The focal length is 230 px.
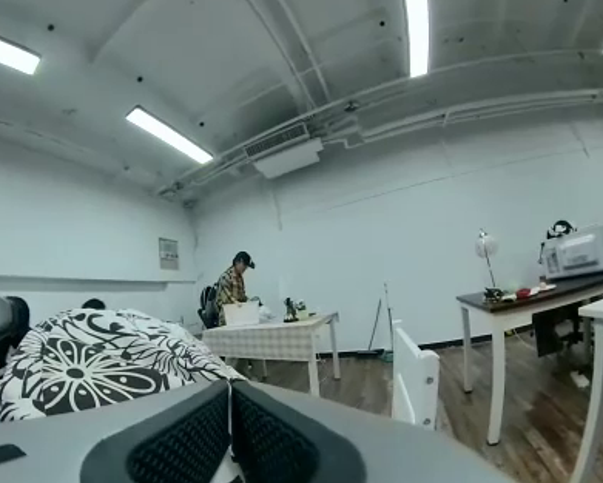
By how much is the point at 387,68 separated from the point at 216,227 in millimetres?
3712

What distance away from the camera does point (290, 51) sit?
232.9 cm

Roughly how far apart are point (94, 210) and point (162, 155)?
1345mm

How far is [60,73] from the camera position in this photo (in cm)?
120.9

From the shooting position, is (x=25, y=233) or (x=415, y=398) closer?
(x=415, y=398)

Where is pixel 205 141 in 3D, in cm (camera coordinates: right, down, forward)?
(-137.0, -156.6, 317.7)

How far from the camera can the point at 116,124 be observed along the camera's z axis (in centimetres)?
213.3

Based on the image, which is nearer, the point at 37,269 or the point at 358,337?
the point at 37,269

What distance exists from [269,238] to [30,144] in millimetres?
3660

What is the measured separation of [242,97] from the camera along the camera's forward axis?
271.1cm

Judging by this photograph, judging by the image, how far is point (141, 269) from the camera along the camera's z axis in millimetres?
2830

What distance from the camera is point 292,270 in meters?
3.561

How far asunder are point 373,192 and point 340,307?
1.693 metres

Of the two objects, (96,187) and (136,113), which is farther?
(96,187)

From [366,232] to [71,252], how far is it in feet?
12.765

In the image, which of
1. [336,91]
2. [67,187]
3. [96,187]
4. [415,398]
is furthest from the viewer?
[336,91]

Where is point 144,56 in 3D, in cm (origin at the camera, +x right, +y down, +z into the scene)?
(-141.1, -194.7, 164.4)

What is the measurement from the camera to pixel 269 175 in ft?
11.823

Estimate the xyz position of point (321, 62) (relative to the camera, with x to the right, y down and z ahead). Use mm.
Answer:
(368, -2211, 2613)

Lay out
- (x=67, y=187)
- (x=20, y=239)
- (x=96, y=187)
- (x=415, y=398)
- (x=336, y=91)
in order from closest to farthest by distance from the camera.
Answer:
(x=415, y=398) → (x=20, y=239) → (x=67, y=187) → (x=96, y=187) → (x=336, y=91)

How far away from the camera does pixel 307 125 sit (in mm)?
3154

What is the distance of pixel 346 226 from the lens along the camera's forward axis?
3.436 m

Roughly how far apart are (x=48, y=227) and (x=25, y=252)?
0.419m
